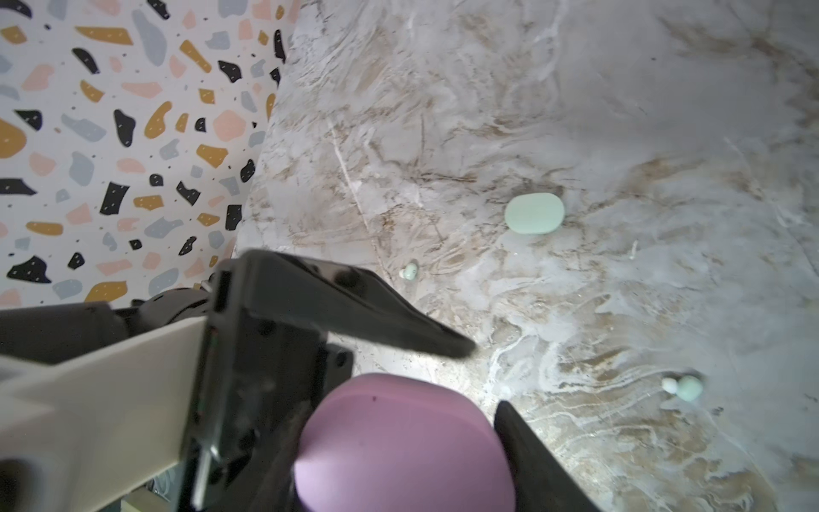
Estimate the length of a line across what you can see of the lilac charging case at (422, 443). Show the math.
Actual size: about 5.4 cm
Edges: (300, 443), (500, 443)
Apparent size = 500 - 300 = 200 px
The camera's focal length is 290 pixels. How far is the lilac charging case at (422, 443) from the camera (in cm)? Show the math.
Distance = focal length * actual size / apparent size = 290 * 5.4 / 200 = 7.8 cm
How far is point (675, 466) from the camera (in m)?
0.262
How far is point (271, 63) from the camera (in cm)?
59.9
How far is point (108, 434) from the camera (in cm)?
8.2
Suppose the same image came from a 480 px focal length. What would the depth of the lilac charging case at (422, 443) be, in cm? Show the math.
Distance = focal length * actual size / apparent size = 480 * 5.4 / 200 = 13.0 cm
